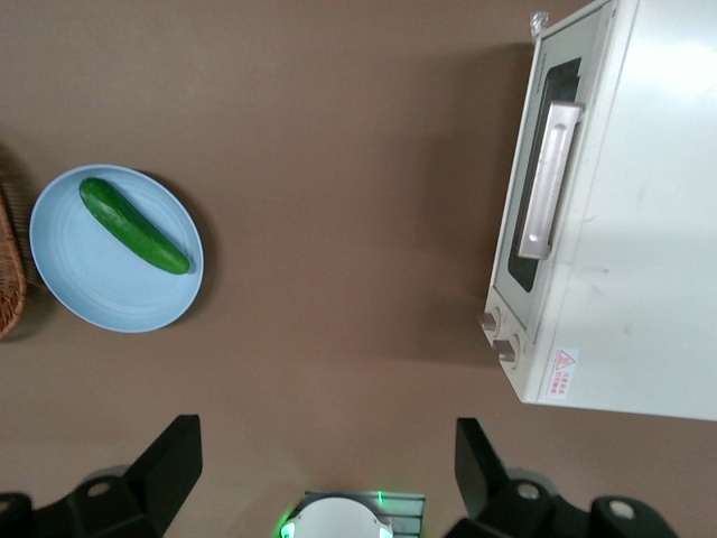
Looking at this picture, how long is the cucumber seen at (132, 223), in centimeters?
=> 16 cm.
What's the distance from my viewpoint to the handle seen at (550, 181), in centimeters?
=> 37 cm.
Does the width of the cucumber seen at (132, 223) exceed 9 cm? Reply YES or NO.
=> NO.
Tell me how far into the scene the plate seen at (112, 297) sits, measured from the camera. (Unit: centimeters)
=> 60 cm.
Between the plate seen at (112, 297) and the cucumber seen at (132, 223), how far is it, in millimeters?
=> 133 mm.
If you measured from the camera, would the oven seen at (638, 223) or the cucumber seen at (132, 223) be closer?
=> The oven.
